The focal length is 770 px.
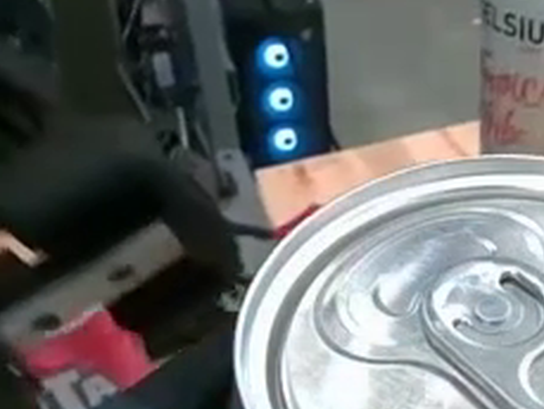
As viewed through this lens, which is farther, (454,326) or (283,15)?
(283,15)

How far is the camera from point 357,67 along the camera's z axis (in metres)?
2.576

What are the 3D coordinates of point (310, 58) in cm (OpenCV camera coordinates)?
(9.8, -34.7, 187.7)

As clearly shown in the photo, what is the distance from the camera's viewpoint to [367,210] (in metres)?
0.093

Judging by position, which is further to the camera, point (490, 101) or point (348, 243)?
point (490, 101)

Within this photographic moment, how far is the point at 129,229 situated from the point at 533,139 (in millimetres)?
124

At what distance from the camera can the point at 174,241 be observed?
190 millimetres

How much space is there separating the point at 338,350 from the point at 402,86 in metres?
2.418

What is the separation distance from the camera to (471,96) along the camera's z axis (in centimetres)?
233.2

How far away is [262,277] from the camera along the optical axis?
0.088m

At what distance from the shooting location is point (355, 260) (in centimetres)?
8.9

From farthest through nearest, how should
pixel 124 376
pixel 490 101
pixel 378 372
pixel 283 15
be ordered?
pixel 283 15
pixel 124 376
pixel 490 101
pixel 378 372

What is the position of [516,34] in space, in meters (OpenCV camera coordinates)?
(0.072, -0.050, 0.220)

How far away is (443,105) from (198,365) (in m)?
2.294

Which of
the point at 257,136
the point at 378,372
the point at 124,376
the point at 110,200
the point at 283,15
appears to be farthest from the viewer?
the point at 257,136

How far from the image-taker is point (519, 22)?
0.217 metres

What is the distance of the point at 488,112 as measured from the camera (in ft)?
0.802

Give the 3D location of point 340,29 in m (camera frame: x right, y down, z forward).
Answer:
(0.259, -0.632, 2.839)

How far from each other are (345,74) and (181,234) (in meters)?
2.418

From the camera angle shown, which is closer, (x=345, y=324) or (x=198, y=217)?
(x=345, y=324)

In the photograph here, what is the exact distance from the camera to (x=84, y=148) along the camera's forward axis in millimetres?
177

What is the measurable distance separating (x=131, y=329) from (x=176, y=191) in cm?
5.0

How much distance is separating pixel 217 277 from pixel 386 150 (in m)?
0.476
